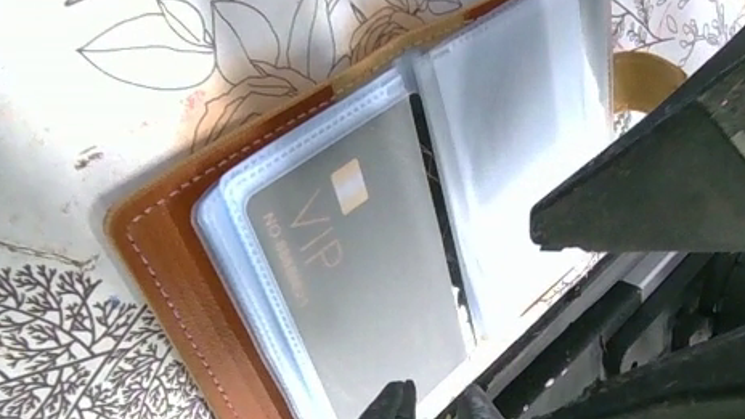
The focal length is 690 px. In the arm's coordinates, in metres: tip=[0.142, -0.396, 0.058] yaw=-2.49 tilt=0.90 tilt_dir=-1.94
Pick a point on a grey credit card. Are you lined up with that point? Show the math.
Grey credit card: at (342, 215)
Where the gripper would land if it went straight down: (321, 339)
Gap right in the image ≈ 0.009 m
Gap up in the image ≈ 0.030 m
Image right, in the arm's axes = (cos(yaw), sin(yaw)) = (cos(-2.49), sin(-2.49)) = (-0.795, -0.606)
Image up, in the arm's axes = (-sin(yaw), cos(yaw)) = (0.606, -0.795)
Move = gap right × image right + gap up × image up = 0.009 × (-0.795, -0.606) + 0.030 × (0.606, -0.795) = (0.011, -0.029) m
Target = tip + move = (0.142, -0.396) + (0.011, -0.029) = (0.153, -0.425) m
Length of the move = √(0.011² + (-0.029)²) = 0.031 m
Lined up (within 0.02 m)? 0.031 ≥ 0.02, so no
